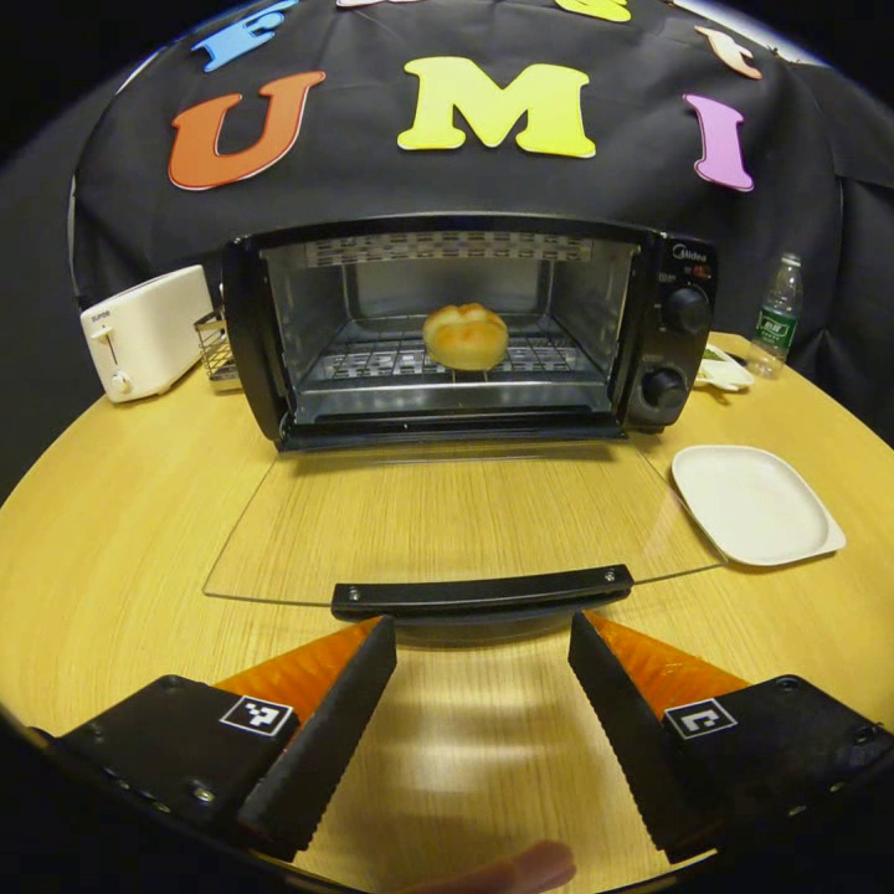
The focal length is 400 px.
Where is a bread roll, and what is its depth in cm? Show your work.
Position in the image: (466, 330)
Opposite edges: (424, 337), (507, 337)
Span in the image = 507 - 424 = 83 px
Real span ≈ 5.9 cm
Distance = focal length × real span / span in the image = 400 × 5.9 / 83 = 28.4 cm
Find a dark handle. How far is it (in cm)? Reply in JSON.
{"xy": [565, 591], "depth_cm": 16.0}
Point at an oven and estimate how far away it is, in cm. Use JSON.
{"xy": [599, 289], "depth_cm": 26.8}
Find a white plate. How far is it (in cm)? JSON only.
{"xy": [759, 510], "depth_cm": 24.1}
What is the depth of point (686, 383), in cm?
26.3
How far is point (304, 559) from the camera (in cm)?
20.5
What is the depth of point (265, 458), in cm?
27.8
